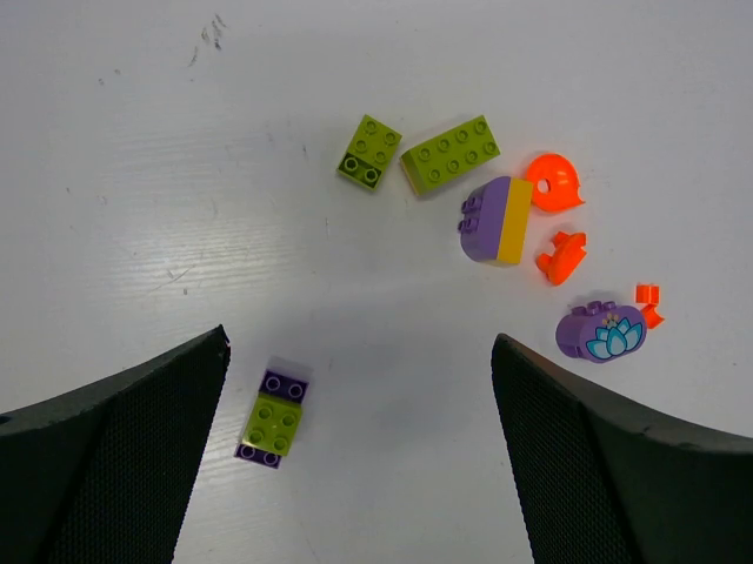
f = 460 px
> Drawing a vertical line through the purple rounded brick seen at (600, 331), how many of the lime-green brick seen at (464, 147) and the purple rounded brick seen at (600, 331) lie strictly to its right in the picture: none or one?
none
> Sliding the camera sideways to get the purple rounded brick seen at (600, 331) out of the shot quickest, which way should it move, right or left?
left
